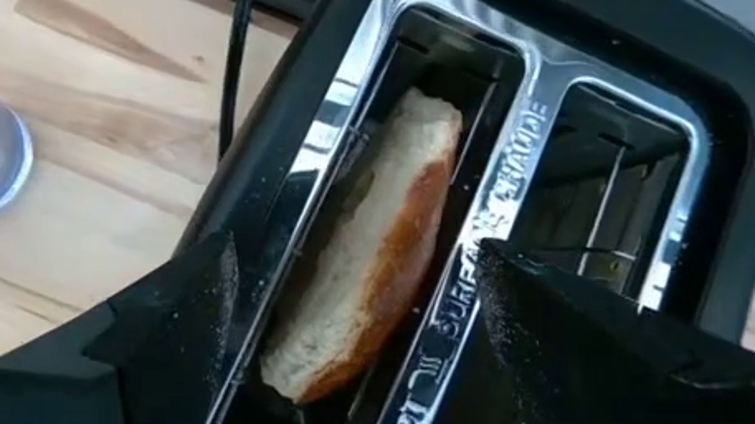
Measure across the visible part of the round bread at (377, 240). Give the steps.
Physical span ≈ 8.0 cm
Opposite edges: (289, 399), (452, 106)
Apparent span = √((452 − 289)² + (399 − 106)²) = 335 px
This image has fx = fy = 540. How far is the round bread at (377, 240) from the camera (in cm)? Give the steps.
Distance from the camera = focal length × physical span / apparent span = 540 × 8.0 / 335 = 12.9 cm
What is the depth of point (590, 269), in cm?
14.3
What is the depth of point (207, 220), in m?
0.122
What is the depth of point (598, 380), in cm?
7.0
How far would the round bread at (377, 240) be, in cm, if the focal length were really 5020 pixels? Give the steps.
Distance from the camera = focal length × physical span / apparent span = 5020 × 8.0 / 335 = 119.9 cm
